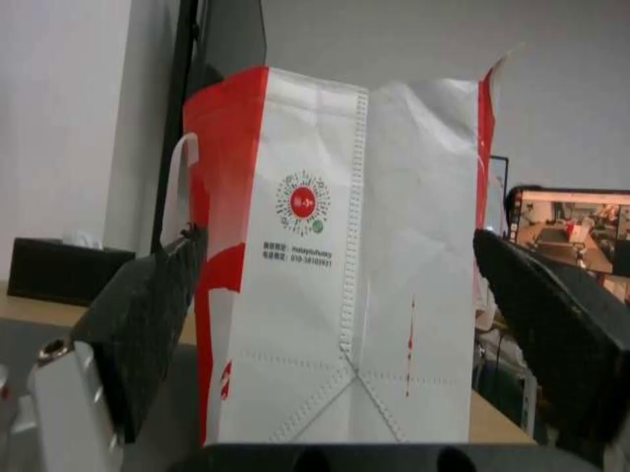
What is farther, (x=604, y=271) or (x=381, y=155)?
(x=604, y=271)

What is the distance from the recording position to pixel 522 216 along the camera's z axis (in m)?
1.326

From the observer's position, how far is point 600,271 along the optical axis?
1.111 m

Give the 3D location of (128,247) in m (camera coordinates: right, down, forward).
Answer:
(-0.556, 0.026, 0.950)

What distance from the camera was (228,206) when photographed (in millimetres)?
289

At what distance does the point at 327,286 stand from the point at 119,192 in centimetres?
83.7

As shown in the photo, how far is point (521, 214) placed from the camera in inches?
52.42

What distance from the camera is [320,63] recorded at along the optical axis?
9.673 feet

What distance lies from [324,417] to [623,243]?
135.9 cm

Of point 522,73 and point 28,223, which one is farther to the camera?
point 522,73

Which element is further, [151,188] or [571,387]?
[151,188]

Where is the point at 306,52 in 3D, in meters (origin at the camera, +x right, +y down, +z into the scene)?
(-0.072, -1.280, 2.952)

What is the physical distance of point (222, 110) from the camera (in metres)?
0.321

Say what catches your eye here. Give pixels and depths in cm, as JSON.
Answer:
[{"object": "bag", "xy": [342, 262], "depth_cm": 26.7}, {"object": "round logo", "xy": [302, 201], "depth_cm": 27.6}]

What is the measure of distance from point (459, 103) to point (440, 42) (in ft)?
10.529

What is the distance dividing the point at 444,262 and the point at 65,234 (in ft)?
3.080

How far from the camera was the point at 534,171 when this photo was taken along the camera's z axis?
9.808 feet

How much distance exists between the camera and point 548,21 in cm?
307.7
